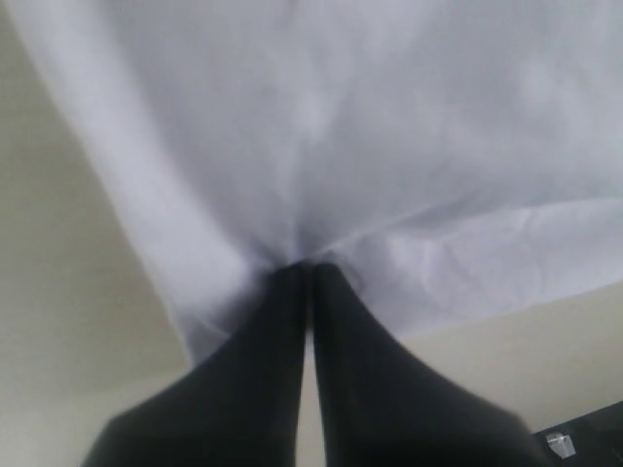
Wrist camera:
What's the camera depth reading for the spot at x=402, y=62? [meters]
Answer:
0.099 meters
What's the z-distance of the spot at x=153, y=152 from the camera? [meters]
Answer:
0.092 meters
Quick one: depth of the spot at x=175, y=295? [meters]
Answer:
0.113 meters
Could you estimate how far the spot at x=350, y=137 is from the camera? [meters]
Answer:
0.106 meters
